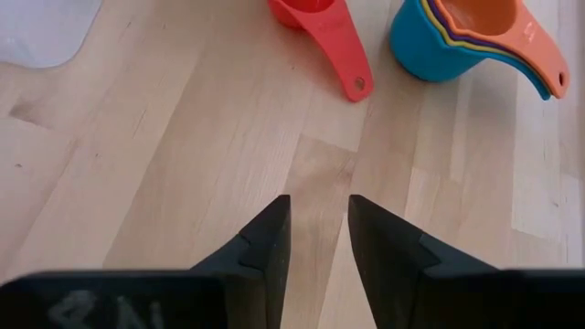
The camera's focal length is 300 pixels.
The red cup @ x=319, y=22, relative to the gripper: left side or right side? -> right
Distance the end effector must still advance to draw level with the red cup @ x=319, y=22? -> 153mm
